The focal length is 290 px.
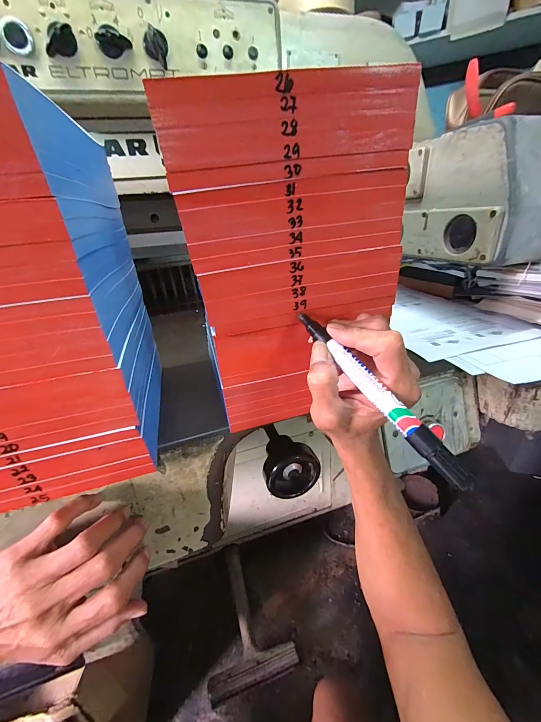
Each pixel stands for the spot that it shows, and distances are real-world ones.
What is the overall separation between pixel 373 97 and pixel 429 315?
419 millimetres

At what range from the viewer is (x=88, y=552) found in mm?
216

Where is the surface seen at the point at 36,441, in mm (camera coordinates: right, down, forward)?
(-173, 60, 217)

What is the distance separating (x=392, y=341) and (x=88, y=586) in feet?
0.91

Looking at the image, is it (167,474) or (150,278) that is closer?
(167,474)

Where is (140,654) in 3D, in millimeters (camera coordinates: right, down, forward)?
(-294, 662, 664)

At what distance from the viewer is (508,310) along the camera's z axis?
0.47m

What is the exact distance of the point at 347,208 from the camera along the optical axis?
0.703 ft

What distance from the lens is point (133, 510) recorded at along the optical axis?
0.28 metres

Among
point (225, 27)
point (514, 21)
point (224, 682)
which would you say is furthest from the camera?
point (514, 21)

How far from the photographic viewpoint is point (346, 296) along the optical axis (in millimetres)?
251

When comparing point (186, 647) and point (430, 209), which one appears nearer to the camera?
point (430, 209)

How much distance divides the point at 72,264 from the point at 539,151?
20.21 inches

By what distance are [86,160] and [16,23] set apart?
35.9 cm

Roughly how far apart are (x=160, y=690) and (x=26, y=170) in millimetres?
1119

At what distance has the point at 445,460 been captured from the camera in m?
0.18

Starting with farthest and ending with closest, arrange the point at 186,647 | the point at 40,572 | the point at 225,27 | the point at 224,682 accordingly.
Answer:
the point at 186,647 → the point at 224,682 → the point at 225,27 → the point at 40,572

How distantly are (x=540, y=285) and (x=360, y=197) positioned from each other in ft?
1.29

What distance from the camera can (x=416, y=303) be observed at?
23.62 inches

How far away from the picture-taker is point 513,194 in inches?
13.90

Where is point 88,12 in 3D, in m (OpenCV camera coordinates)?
(-0.244, -0.464, 0.393)

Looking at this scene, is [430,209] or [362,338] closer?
[362,338]

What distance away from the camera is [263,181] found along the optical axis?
0.632 feet
